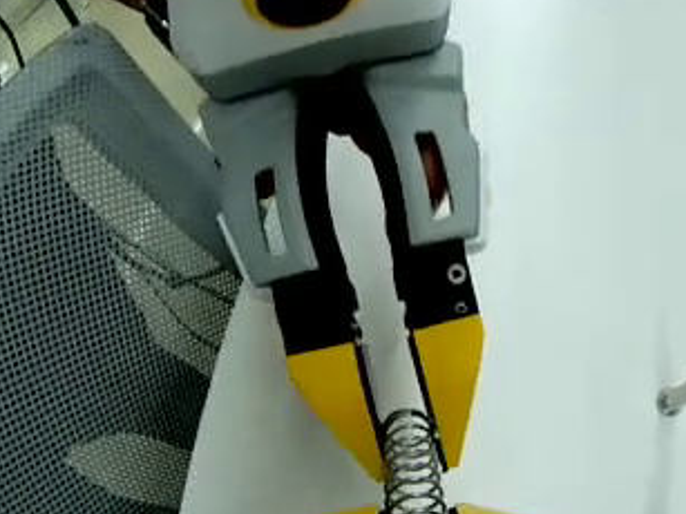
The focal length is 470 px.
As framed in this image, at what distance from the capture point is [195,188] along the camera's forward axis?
26.5cm

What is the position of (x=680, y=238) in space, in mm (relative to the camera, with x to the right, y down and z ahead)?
(225, -17, 259)

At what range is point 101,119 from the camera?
213 millimetres

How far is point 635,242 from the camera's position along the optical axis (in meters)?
0.261

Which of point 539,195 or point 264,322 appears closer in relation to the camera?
point 264,322

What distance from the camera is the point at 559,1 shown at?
0.419 meters

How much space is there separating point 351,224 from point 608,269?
6.29 inches

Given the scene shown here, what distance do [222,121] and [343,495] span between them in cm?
17.2

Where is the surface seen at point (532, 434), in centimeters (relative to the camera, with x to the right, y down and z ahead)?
(9.3, 8.9, 21.0)

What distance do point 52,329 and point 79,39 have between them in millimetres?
146

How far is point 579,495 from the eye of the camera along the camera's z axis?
0.191m

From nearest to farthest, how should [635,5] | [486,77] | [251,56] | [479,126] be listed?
1. [251,56]
2. [479,126]
3. [486,77]
4. [635,5]

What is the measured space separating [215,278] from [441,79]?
0.215 meters

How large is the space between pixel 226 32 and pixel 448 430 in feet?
0.404

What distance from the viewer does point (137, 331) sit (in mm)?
265

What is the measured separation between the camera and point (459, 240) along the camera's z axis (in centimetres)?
13.3

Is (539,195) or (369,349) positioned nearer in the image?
(369,349)

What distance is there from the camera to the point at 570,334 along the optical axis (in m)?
0.236

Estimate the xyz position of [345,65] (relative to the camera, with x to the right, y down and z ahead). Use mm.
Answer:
(-1, -57, 133)

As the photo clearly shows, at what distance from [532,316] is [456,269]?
0.135 metres

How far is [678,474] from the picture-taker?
0.607ft

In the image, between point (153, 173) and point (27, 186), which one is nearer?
point (27, 186)

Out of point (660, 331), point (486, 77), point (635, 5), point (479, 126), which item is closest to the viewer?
point (660, 331)
